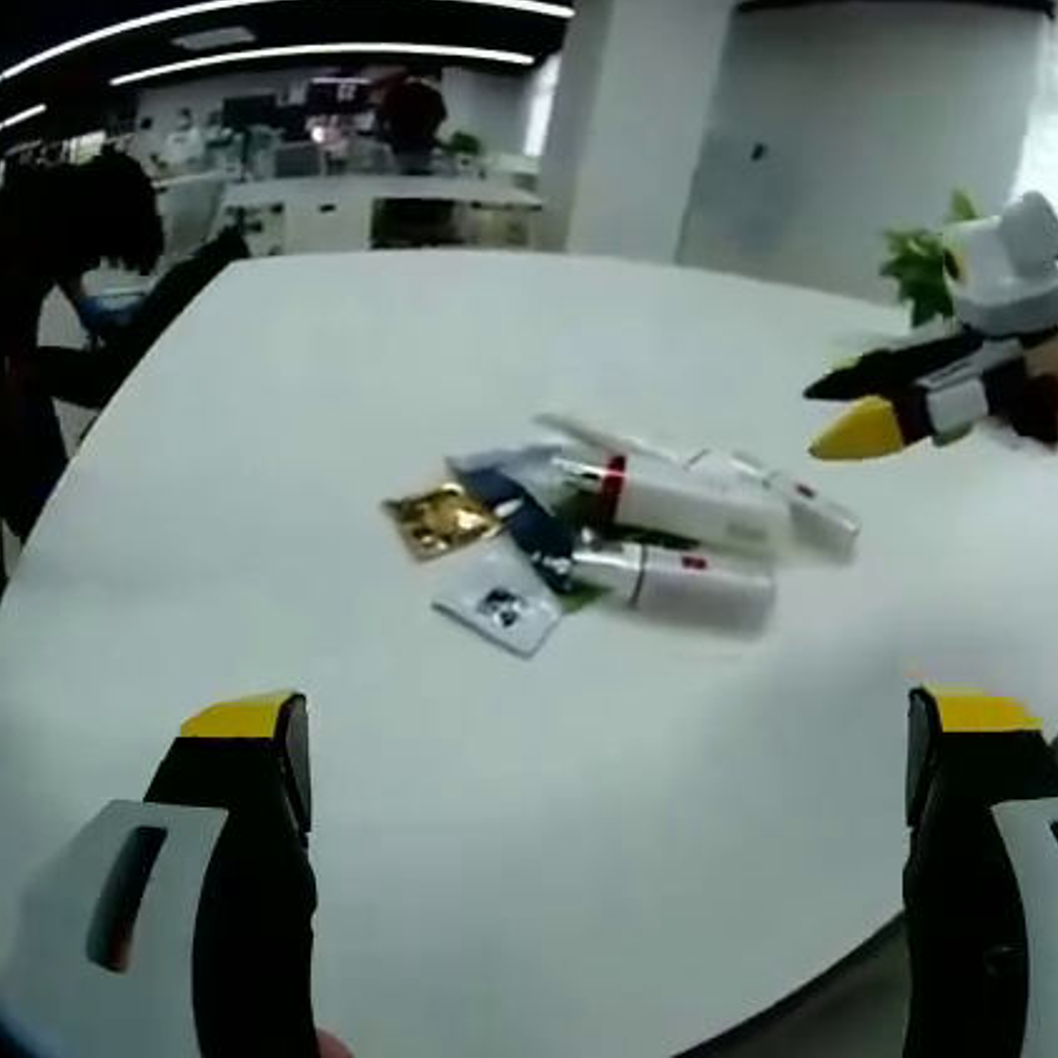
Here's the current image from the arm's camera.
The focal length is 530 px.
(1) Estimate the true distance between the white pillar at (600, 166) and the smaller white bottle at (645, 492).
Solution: I get 267.5 cm.
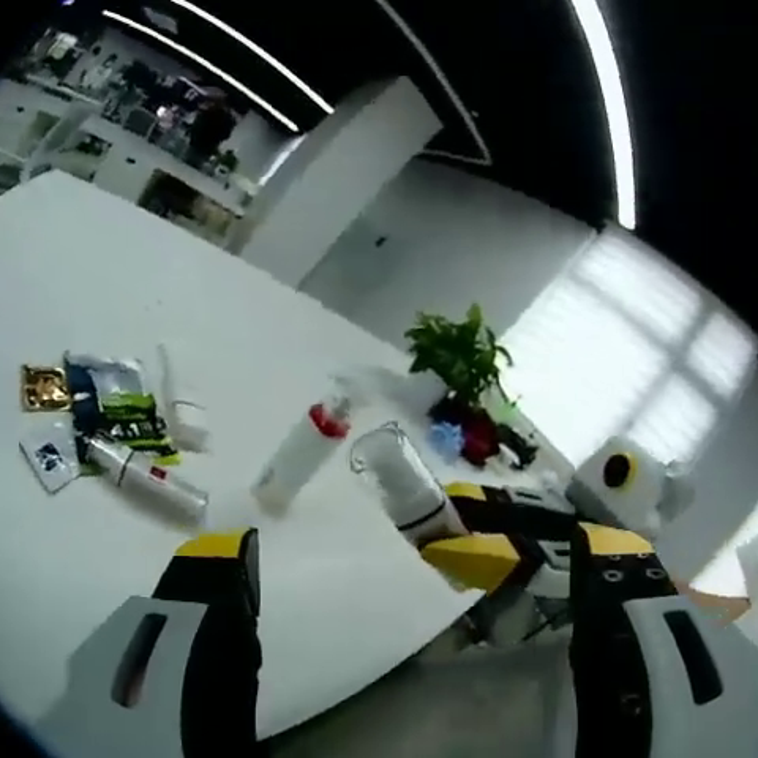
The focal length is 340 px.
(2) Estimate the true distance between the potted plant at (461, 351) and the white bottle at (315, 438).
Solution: I get 82.8 cm.
